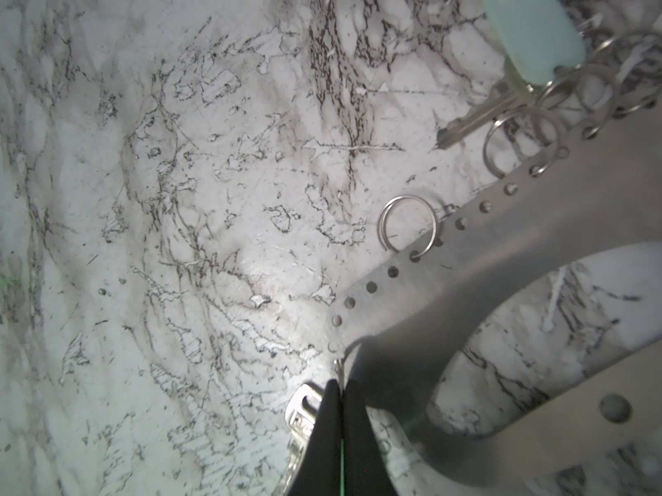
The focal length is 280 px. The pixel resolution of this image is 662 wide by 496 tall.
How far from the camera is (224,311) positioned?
0.451 feet

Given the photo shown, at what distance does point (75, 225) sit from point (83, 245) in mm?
15

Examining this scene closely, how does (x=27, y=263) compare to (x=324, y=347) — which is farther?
(x=27, y=263)

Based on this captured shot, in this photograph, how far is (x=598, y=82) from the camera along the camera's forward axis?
9.0cm

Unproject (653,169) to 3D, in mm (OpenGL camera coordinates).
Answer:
(103, 24, -83)

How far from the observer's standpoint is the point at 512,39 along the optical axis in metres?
0.09

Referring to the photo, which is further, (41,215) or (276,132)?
(41,215)

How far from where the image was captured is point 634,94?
8.7 cm

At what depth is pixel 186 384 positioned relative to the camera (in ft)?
0.47

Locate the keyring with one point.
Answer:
(437, 227)

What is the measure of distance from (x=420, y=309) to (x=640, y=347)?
67 mm

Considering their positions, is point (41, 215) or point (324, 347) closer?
point (324, 347)

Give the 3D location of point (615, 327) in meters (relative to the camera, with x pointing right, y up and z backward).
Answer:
(0.092, -0.024, -0.086)

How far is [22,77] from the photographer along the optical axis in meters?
0.21

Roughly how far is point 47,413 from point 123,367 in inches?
2.59

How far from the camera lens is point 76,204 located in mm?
180

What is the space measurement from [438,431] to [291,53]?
0.17 metres

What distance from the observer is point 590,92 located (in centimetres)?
9.1
